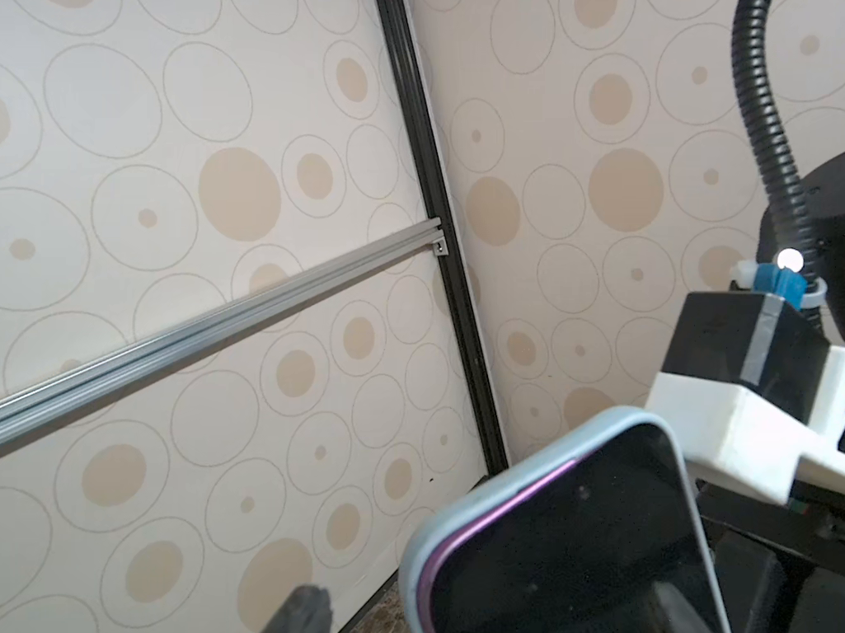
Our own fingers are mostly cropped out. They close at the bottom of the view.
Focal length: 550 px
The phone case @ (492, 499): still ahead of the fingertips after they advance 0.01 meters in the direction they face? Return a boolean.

true

